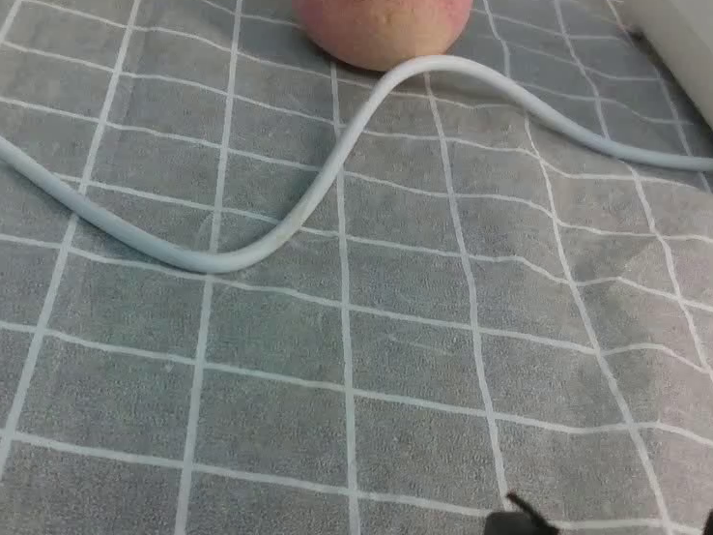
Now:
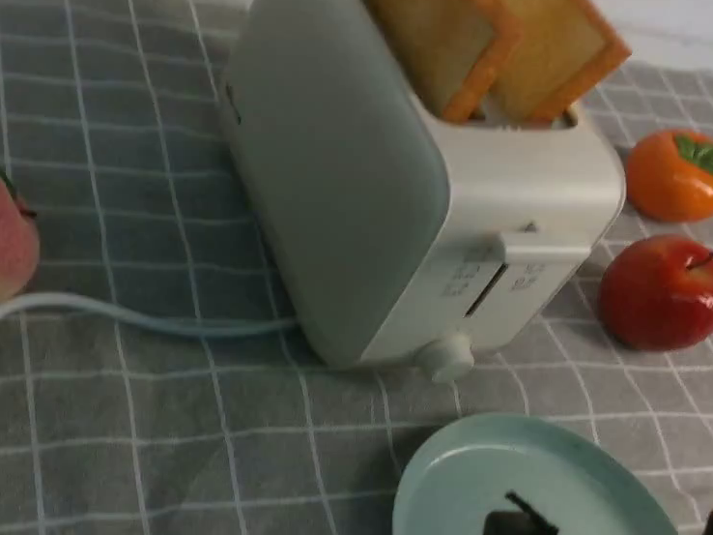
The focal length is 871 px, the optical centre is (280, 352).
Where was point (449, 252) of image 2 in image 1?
out of view
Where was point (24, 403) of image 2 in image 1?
[439, 159]
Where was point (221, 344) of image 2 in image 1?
[641, 164]
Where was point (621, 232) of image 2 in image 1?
out of view
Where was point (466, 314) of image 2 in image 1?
out of view
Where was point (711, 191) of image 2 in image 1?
out of view
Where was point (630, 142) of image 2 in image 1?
out of view
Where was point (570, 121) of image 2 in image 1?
out of view
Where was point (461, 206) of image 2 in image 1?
out of view
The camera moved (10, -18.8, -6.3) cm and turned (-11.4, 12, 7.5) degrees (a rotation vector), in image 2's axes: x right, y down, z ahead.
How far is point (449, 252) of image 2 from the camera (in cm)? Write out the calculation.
Same point in image 1: out of view, so can't triangulate
Estimated depth ≈ 40.0 cm
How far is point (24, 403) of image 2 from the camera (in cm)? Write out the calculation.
Same point in image 1: (439, 159)
Lens distortion: small
Without the rotation = (439, 159) rotated by (11.4, -12, -7.5) degrees = (220, -38)
Disparity in y = -38 − 403 = -441 px
Pixels from centre = -38 − 352 = -390 px
Depth = (focal length × move down − pixels from centre × move ahead) / disparity = (871 × (-18.8) − (-390) × (-6.3)) / (-441) = (-16374.8 − 2457) / (-441) = -18831.8 / (-441) = 42.7 cm
